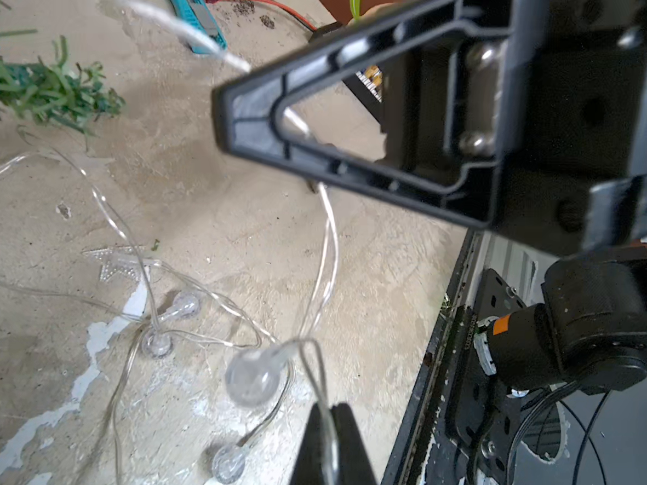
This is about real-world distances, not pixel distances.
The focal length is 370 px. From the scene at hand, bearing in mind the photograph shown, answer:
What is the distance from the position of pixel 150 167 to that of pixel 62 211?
60mm

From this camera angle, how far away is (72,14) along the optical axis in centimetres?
26.6

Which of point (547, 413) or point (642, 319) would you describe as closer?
point (642, 319)

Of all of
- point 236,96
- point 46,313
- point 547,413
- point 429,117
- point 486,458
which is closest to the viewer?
point 236,96

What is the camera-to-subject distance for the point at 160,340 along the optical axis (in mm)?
213

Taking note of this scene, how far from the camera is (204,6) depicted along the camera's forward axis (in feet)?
1.091

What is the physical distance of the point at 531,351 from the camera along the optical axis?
31.3 cm

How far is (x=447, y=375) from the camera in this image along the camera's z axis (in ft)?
1.075

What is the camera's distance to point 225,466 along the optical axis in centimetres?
20.5

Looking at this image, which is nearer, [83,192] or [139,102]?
[83,192]

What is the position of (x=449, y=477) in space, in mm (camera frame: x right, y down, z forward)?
(96, 165, 288)

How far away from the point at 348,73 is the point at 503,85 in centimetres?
4.1

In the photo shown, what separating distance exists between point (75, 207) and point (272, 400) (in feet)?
0.521

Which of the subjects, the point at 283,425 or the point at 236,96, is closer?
the point at 236,96

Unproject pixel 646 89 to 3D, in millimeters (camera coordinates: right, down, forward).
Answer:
(70, -31, 76)

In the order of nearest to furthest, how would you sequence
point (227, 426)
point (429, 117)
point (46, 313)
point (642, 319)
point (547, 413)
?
point (429, 117), point (46, 313), point (227, 426), point (642, 319), point (547, 413)

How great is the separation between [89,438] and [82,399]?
17 mm

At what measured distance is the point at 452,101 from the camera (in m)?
0.100

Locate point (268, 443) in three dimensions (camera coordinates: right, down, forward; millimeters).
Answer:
(-32, 109, 224)

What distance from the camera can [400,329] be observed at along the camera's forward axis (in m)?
0.322

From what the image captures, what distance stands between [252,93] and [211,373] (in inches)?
7.03

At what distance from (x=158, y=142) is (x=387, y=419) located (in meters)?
0.251

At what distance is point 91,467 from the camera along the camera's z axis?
6.93 inches
